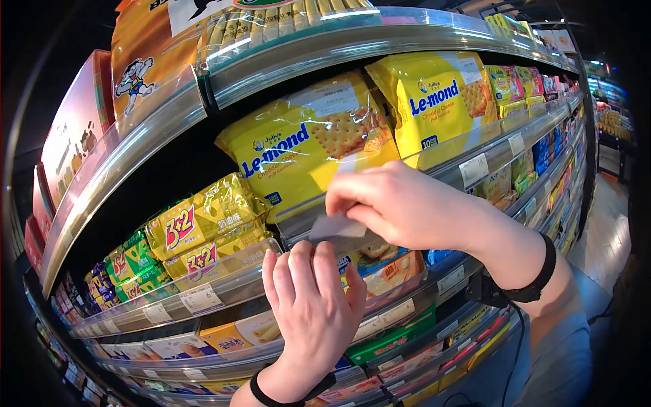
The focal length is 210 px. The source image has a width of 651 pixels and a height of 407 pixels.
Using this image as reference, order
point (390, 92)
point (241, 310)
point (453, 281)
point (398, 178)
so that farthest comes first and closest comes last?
point (453, 281), point (241, 310), point (390, 92), point (398, 178)

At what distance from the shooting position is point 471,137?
25.0 centimetres

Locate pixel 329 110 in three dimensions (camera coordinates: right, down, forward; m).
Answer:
(0.002, -0.124, 0.251)

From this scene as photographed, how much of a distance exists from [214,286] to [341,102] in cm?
29.2

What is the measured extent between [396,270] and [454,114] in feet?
0.82

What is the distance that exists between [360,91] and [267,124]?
0.13 metres

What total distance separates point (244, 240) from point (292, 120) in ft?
0.53

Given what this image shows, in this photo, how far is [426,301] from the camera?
14.09 inches

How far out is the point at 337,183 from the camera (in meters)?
0.16

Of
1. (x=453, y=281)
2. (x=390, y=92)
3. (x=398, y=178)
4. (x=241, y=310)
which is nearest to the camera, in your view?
(x=398, y=178)

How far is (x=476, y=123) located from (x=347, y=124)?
0.686 feet

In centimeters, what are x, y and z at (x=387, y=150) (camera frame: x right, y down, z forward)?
(7.8, -7.4, 26.0)

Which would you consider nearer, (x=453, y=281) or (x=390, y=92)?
(x=390, y=92)

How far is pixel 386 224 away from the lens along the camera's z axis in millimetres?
159

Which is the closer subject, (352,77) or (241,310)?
(352,77)

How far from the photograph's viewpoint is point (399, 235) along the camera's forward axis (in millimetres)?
151

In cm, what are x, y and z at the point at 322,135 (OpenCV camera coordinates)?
(-0.6, -9.1, 25.6)

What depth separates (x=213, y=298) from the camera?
0.750 ft

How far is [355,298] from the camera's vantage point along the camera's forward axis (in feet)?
0.64

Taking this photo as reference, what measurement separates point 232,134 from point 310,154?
0.11 m

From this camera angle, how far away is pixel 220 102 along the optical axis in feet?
0.52

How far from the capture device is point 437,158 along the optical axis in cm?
24.6
